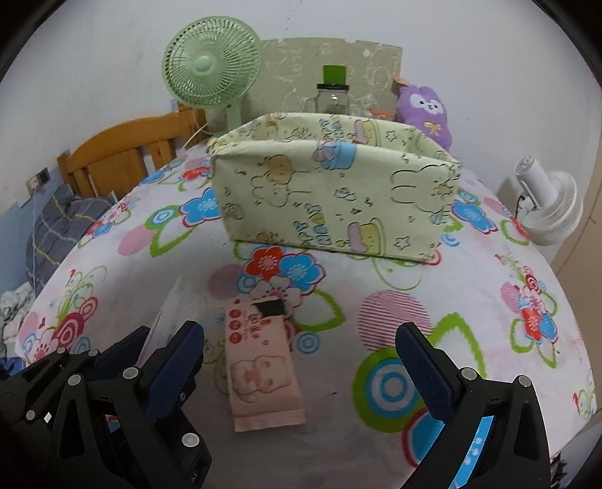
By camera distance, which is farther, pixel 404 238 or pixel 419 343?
pixel 404 238

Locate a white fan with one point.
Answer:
[549,203]

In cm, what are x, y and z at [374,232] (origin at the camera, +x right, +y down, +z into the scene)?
(6.0, -2.0, 17.7)

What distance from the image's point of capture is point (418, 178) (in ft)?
0.45

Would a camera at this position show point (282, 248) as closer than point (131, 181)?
Yes

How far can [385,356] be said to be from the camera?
135 mm

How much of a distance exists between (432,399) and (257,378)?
93mm

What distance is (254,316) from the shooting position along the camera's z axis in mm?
151

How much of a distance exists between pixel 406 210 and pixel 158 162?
815mm

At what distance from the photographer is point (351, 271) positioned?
19.0 cm

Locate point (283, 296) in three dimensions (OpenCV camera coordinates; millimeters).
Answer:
(-12, 29, 174)

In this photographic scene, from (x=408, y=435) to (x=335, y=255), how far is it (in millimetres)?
156

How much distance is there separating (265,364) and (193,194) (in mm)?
277

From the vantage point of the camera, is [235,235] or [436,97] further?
[436,97]

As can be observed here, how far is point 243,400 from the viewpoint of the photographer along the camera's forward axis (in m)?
0.11

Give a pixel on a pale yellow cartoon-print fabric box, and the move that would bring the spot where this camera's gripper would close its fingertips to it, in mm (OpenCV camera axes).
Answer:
(335,196), offset (25, -81, 34)

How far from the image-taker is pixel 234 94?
370 millimetres

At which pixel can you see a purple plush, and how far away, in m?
(425, 109), 0.399 m

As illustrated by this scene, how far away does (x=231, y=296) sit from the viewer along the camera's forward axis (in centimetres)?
17.4

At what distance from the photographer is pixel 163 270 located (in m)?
0.20
